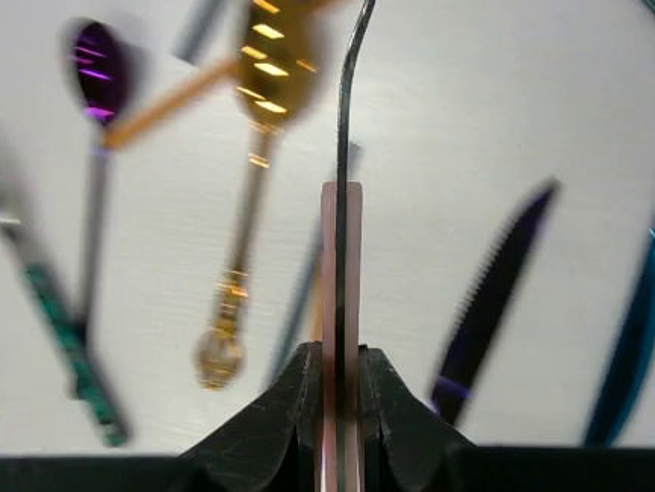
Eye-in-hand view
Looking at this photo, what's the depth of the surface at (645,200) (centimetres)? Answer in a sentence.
Its depth is about 25.5 centimeters.
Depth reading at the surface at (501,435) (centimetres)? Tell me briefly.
Somewhere near 27.2 centimeters.
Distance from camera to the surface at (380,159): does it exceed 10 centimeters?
Yep.
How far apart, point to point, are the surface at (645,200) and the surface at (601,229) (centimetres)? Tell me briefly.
About 2.2 centimeters, straight-line.
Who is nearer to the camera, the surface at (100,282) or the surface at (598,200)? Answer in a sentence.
The surface at (598,200) is closest.
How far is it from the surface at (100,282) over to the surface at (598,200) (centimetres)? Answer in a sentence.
It comes to 26.3 centimeters.
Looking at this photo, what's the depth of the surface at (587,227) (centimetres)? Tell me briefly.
26.2 centimeters from the camera.
